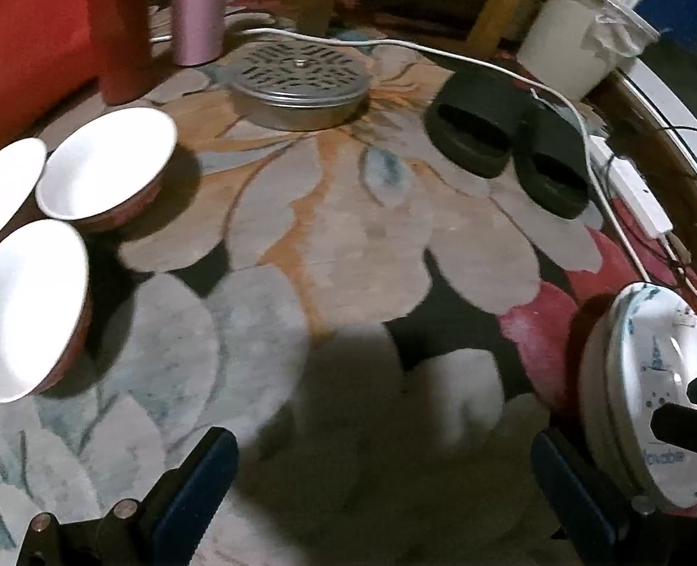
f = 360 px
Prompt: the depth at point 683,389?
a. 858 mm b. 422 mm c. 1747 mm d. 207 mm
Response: d. 207 mm

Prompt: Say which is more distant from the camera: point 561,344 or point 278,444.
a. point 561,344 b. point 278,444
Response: a. point 561,344

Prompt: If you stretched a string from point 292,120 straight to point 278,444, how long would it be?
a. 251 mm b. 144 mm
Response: a. 251 mm

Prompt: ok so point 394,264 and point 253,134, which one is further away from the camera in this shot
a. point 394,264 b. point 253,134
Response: b. point 253,134

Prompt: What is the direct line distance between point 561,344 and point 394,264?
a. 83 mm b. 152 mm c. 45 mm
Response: b. 152 mm

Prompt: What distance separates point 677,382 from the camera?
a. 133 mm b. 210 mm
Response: b. 210 mm

